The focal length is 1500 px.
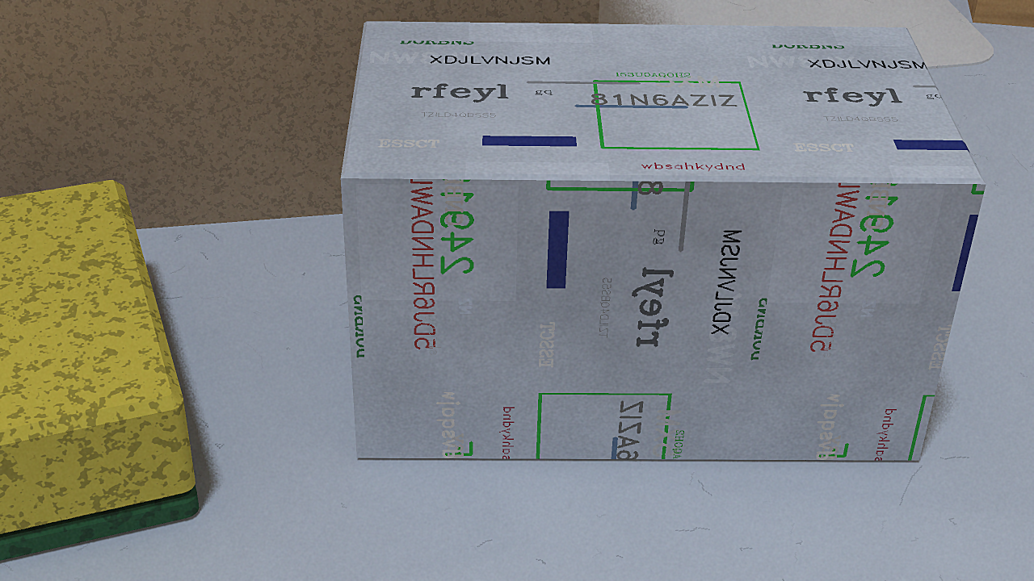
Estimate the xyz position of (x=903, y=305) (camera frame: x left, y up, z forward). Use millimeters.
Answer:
(-77, -3, 297)

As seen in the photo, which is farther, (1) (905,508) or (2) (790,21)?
(2) (790,21)

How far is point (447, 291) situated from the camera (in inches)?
11.54

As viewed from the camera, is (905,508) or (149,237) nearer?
(905,508)

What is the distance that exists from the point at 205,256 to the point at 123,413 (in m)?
0.101

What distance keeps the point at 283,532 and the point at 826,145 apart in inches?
5.21

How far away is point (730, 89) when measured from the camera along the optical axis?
0.307m

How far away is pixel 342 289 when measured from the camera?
369 millimetres

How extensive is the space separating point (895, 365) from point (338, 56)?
6.12 inches

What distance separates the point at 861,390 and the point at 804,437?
0.055 feet

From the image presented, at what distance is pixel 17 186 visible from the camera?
37.5cm

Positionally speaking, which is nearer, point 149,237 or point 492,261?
point 492,261

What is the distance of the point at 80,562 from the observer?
0.965 ft

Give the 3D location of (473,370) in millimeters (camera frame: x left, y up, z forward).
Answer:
(9, -16, 305)

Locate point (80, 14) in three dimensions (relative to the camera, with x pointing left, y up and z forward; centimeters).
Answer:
(10.3, 6.5, 35.2)

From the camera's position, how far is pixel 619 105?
30.0 cm

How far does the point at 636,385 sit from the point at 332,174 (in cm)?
12.0

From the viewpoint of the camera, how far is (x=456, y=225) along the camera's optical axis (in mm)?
284

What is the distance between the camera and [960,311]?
1.204 ft

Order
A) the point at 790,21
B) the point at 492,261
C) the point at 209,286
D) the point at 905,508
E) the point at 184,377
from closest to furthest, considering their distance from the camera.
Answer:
the point at 492,261 → the point at 905,508 → the point at 184,377 → the point at 209,286 → the point at 790,21

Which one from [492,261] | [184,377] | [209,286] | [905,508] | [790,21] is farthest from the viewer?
[790,21]

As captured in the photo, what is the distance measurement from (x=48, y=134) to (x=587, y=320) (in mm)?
154

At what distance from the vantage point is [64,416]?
11.06 inches
